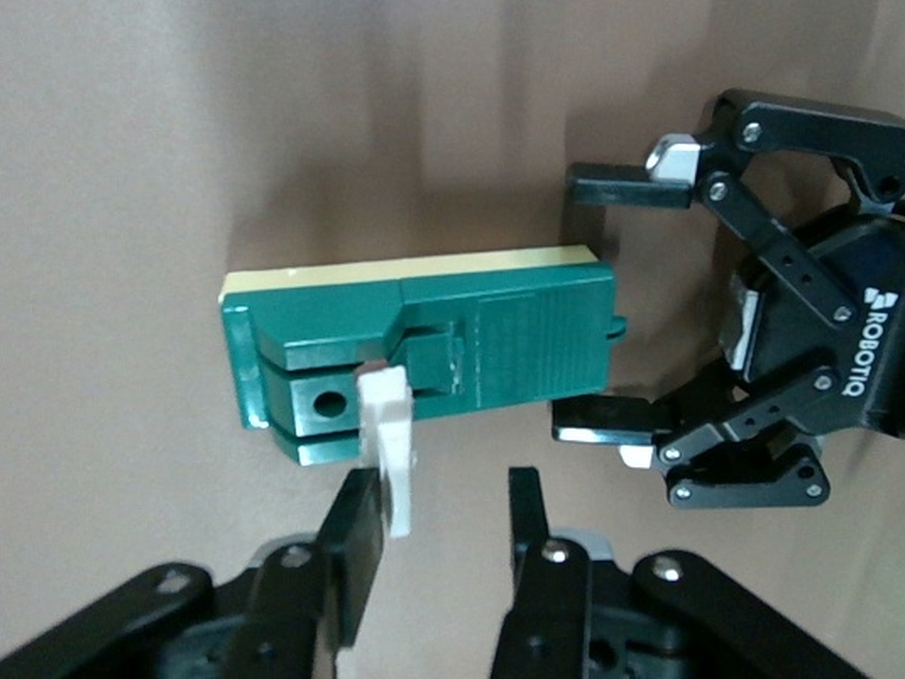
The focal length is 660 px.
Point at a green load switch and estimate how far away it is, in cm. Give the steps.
Position in the image: (508, 327)
Endpoints: (233, 371), (613, 340)
Span in the image = √((613 - 233)² + (371 - 340)²) = 381 px
Real span ≈ 11.7 cm
Depth = focal length × real span / span in the image = 660 × 11.7 / 381 = 20.3 cm
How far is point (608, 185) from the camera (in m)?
0.197
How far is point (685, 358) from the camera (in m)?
0.261
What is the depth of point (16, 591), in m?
0.235
